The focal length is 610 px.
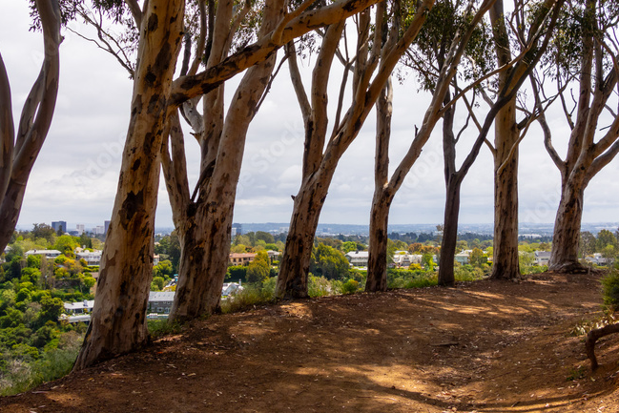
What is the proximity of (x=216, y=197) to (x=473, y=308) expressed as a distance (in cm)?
433

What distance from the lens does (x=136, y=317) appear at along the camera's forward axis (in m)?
5.68

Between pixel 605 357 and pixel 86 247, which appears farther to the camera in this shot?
pixel 86 247

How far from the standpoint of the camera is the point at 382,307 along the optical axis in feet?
29.0

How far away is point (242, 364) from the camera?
5.81 metres

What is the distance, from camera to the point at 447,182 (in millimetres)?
12287

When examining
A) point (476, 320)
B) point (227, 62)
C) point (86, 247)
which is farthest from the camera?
point (86, 247)

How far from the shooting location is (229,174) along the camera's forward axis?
7791 mm

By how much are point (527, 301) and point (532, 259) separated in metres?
13.2

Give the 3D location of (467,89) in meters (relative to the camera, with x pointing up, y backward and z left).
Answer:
(2.13, -10.82, -2.87)

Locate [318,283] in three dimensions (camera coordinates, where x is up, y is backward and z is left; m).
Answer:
(-1.36, -10.90, -0.16)

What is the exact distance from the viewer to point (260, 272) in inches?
460

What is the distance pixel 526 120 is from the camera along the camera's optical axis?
43.2 ft

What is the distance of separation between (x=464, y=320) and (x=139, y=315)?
4678mm

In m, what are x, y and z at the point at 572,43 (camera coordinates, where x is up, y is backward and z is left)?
(3.38, -12.24, -5.46)

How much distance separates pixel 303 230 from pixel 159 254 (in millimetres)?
7447

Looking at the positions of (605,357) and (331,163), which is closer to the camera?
(605,357)

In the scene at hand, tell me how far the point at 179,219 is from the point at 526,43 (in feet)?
26.6

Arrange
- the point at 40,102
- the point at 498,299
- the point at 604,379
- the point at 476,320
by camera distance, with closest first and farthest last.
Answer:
the point at 604,379 < the point at 40,102 < the point at 476,320 < the point at 498,299

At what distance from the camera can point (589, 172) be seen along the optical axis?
1347cm

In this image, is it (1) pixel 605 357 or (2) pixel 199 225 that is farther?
(2) pixel 199 225

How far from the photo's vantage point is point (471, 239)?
1042 inches

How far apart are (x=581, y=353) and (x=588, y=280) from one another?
336 inches
